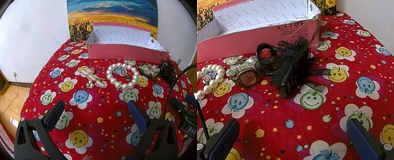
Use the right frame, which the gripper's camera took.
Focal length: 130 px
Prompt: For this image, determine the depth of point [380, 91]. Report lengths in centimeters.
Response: The camera is 14cm from point [380, 91].

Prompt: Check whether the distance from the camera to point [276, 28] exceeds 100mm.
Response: Yes

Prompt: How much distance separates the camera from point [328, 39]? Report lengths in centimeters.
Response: Roughly 24cm.

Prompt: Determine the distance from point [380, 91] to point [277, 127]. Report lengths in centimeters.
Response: About 13cm apart.

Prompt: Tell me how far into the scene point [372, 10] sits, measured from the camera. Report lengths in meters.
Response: 0.38m from the camera.

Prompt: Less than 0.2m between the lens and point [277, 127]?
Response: Yes

